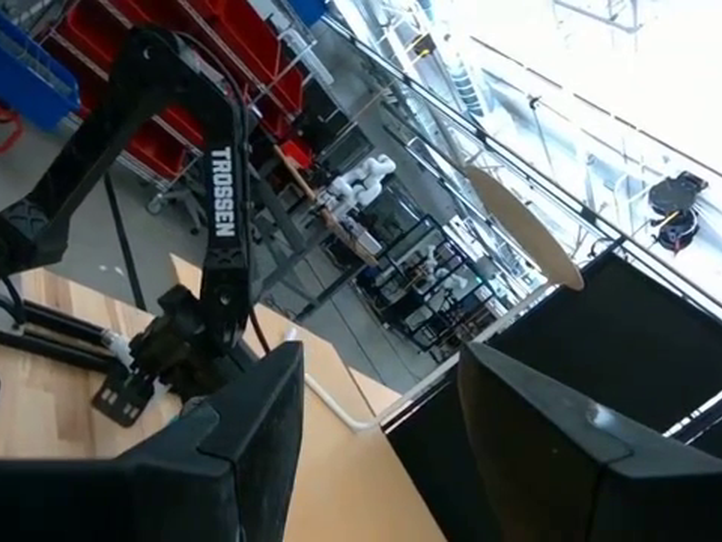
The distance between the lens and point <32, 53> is 2252 millimetres.
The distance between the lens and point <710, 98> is 3199 millimetres.
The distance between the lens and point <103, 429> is 601 millimetres.
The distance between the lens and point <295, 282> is 3843 millimetres.
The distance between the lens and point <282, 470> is 81 millimetres.
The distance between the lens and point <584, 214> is 3846 millimetres.
